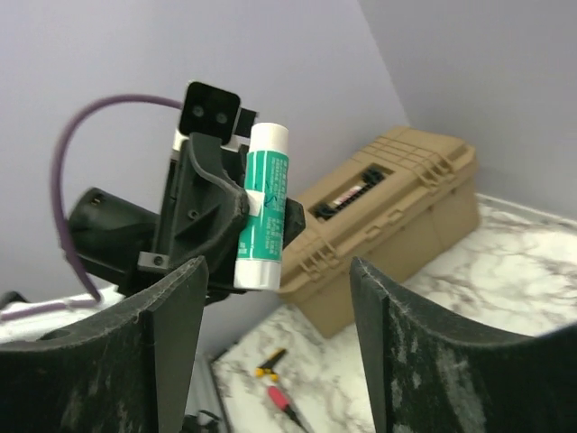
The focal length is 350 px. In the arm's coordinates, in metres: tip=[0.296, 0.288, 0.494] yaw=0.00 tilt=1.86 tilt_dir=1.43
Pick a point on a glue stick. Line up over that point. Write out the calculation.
Glue stick: at (259, 256)
Where the gripper would land: (277, 265)
Offset right in the image ≈ -0.003 m
Offset up in the image ≈ -0.005 m, after correcting for the viewing angle (in raw pixels, the point is above the landing spot)
Image right, in the arm's axes = (cos(yaw), sin(yaw)) = (cos(0.00), sin(0.00)) = (1.000, 0.000)
Image up, in the arm's axes = (-sin(yaw), cos(yaw)) = (0.000, 1.000)
Move = offset right * image right + offset up * image up = -0.003 * (1.000, 0.000) + (-0.005) * (0.000, 1.000) = (-0.003, -0.005) m
Goal = tip + move = (0.296, 0.288) + (-0.003, -0.005) = (0.293, 0.283) m
Distance to move = sqrt((-0.003)^2 + (-0.005)^2) = 0.006 m
Already lined up (within 0.02 m)? 0.006 < 0.02, so yes
